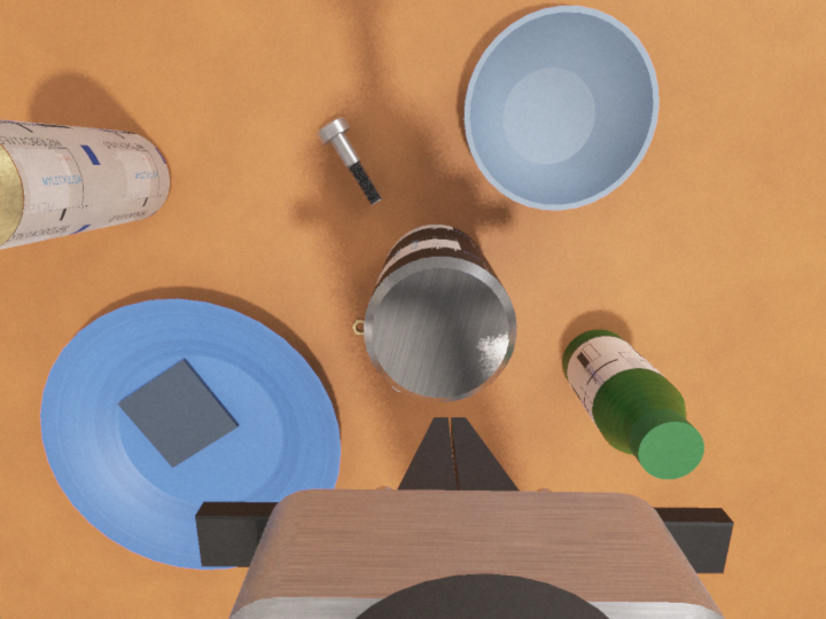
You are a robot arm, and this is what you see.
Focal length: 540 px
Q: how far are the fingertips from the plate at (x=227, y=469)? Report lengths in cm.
~26.8 cm
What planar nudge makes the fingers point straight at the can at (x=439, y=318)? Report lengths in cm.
left by 0.1 cm and up by 1.5 cm
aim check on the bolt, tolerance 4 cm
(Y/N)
N
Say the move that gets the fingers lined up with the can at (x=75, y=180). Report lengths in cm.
left by 16.3 cm and up by 6.9 cm
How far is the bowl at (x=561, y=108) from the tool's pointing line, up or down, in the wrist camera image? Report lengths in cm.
up by 10.5 cm
